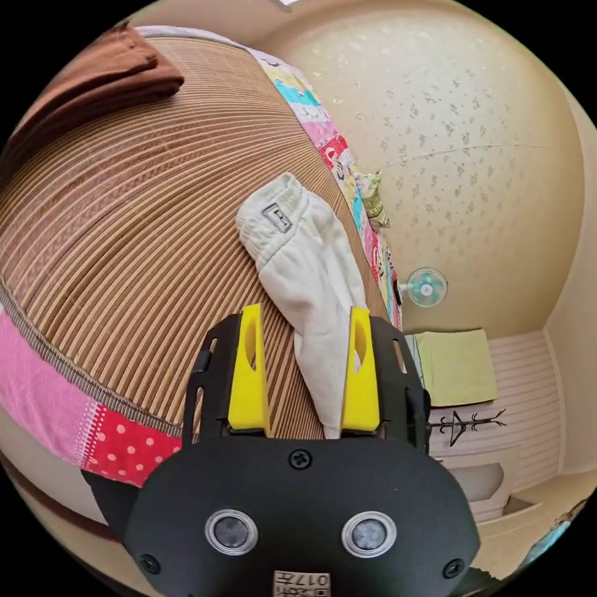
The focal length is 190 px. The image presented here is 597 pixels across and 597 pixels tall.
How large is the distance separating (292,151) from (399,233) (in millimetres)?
1482

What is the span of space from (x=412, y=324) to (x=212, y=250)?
270.2 centimetres

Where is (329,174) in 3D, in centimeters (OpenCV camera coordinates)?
(12.3, -51.8, 70.4)

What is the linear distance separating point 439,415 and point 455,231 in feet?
6.991

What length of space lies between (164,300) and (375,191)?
1463 mm

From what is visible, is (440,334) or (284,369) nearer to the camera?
(284,369)

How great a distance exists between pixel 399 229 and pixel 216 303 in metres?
1.808

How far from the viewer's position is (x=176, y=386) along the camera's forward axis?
0.515 feet

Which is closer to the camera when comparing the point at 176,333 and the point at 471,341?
the point at 176,333

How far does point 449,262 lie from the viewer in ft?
5.190

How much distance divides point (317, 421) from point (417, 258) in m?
1.910

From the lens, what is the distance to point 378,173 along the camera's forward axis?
46.85 inches

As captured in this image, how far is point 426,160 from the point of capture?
1.062 meters

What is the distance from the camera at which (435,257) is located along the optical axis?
63.68 inches

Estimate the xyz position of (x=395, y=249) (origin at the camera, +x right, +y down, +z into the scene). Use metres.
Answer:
(0.950, -0.493, 1.723)

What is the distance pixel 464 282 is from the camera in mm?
1644

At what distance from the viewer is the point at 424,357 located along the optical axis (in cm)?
207.1

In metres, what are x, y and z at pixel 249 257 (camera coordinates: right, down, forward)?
(-0.073, -0.062, 0.279)

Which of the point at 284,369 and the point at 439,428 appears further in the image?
the point at 439,428

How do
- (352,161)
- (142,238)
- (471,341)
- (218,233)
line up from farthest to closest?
(471,341)
(352,161)
(218,233)
(142,238)

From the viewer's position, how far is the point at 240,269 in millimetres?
261

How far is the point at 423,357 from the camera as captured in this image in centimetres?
208.0

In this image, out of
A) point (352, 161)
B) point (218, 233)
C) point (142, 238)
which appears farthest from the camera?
point (352, 161)
